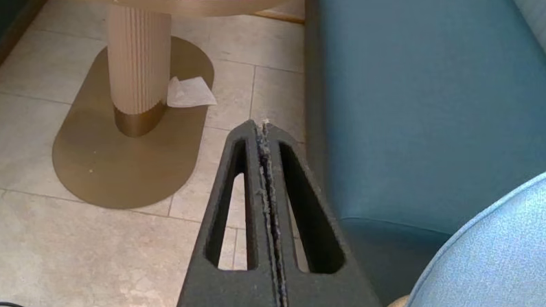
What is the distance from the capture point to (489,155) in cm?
78.7

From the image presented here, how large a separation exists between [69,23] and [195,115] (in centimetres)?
60.2

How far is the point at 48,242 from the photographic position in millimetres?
945

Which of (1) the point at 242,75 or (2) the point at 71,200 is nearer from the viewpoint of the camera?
(2) the point at 71,200

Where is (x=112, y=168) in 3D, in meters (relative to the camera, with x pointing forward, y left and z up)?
(1.112, 0.418, -0.039)

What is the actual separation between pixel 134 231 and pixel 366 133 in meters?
0.577

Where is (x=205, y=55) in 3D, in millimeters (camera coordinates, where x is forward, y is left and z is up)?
(1459, 231, 322)

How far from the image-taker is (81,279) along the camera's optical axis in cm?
90.9

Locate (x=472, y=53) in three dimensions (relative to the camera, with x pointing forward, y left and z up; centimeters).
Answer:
(97.7, -40.5, 20.6)

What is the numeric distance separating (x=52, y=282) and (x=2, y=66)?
0.746m

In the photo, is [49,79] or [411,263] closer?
[411,263]

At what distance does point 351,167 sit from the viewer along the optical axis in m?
0.720

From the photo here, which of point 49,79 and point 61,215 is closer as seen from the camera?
point 61,215

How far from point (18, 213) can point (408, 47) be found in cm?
94.0

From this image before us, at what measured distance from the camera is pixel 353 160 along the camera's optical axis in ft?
2.385

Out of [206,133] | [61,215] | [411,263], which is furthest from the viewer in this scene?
[206,133]

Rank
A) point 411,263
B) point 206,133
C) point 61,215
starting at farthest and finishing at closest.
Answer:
point 206,133 > point 61,215 > point 411,263

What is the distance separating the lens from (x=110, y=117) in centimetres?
121.9

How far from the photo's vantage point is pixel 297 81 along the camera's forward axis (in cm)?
145.6

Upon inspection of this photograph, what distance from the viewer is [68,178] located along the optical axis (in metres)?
1.070

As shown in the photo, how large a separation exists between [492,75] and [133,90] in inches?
31.38

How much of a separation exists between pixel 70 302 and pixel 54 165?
37.7cm

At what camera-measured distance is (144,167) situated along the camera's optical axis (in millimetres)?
1132
